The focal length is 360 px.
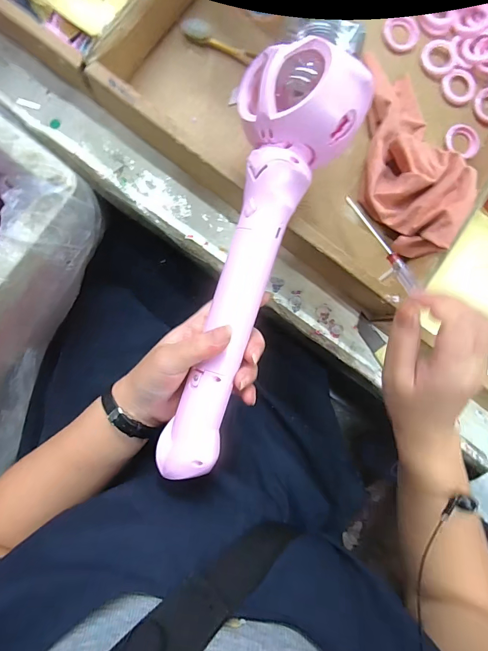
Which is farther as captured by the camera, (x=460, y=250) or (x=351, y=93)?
(x=460, y=250)

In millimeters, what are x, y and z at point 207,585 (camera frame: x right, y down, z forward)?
(-22, 156, 214)

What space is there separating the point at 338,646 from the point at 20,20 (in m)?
0.492

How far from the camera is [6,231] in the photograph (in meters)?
0.312

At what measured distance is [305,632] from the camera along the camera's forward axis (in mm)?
204

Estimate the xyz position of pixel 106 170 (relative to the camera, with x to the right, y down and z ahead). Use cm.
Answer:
(-13.4, -15.1, 34.7)

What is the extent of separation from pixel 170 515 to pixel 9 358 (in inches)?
12.08

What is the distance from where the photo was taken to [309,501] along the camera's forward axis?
0.392m

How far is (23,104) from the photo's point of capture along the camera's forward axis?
0.337 meters

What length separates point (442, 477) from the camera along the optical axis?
0.288 meters

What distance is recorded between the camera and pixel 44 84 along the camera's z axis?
0.339 meters

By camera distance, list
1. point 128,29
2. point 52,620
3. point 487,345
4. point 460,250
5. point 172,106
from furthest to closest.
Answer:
1. point 460,250
2. point 172,106
3. point 128,29
4. point 487,345
5. point 52,620

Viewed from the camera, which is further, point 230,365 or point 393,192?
point 393,192

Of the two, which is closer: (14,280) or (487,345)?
(487,345)

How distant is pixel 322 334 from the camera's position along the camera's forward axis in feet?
1.222

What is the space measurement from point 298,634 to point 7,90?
19.18 inches

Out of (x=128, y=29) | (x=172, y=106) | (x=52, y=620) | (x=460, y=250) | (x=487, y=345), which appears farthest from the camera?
(x=460, y=250)

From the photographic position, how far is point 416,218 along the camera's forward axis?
34.6cm

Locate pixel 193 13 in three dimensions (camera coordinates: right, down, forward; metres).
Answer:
(-0.051, -0.311, 0.355)

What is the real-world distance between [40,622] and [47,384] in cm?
31.0

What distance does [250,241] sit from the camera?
27.3 cm

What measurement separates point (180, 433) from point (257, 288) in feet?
0.419

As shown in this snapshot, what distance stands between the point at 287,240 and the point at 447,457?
0.241 metres
